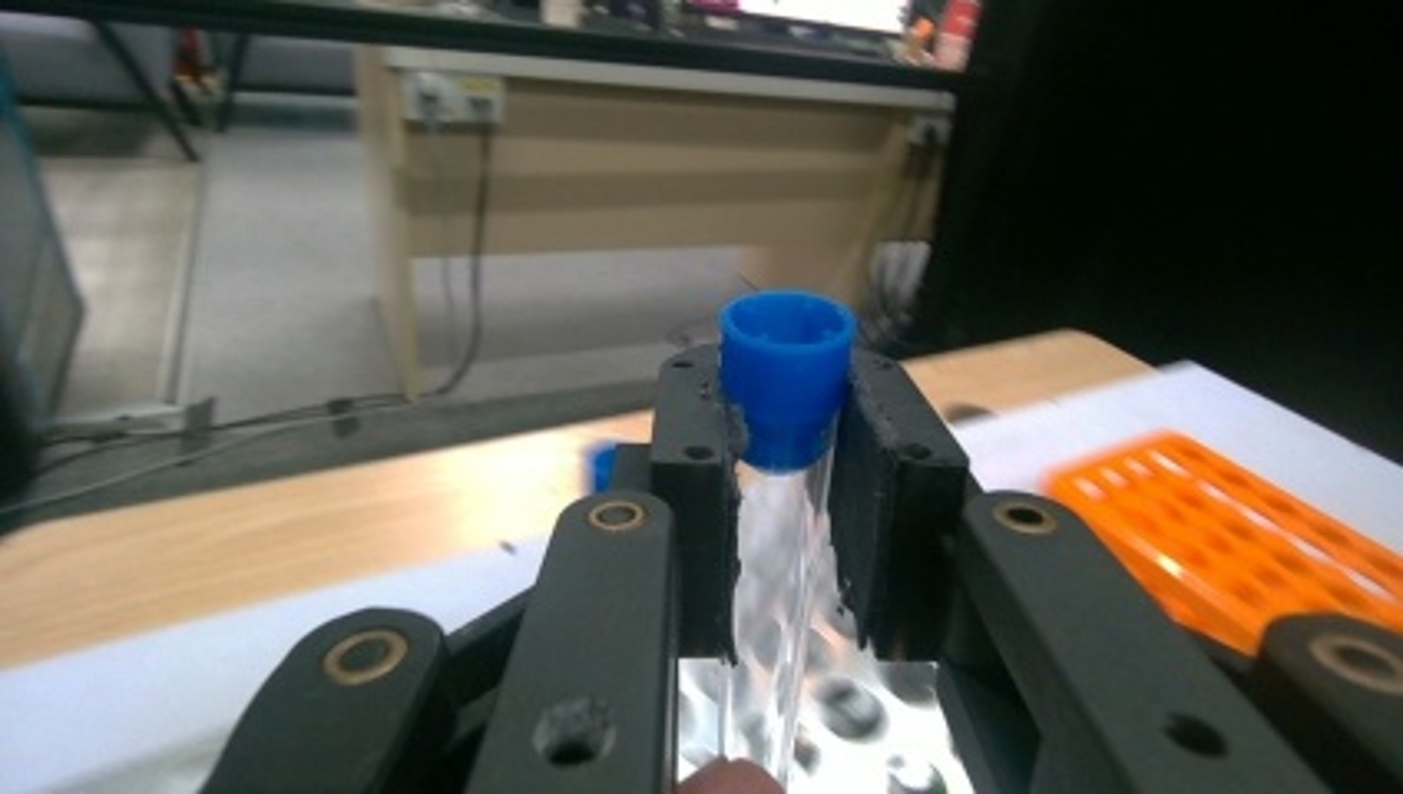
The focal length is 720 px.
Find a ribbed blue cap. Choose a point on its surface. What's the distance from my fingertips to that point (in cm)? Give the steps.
Where the fingertips would meet: at (764, 409), depth: about 11.2 cm
Ribbed blue cap: at (785, 375), depth: about 9.7 cm
Forward = object depth - fingertip depth = 9.7 - 11.2 = -1.5 cm
Right of the fingertips: about 0.2 cm
Down from the fingertips: about -0.5 cm
Total distance = sqrt(forward^2 + right^2 + down^2) = sqrt((-1.5)^2 + 0.2^2 + (-0.5)^2) = 1.6 cm
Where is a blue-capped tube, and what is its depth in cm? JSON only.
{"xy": [782, 464], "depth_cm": 10.1}
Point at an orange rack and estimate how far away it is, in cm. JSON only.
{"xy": [1235, 554], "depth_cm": 31.5}
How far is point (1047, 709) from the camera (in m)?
0.056
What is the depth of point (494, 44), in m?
1.169
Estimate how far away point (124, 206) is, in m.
2.301
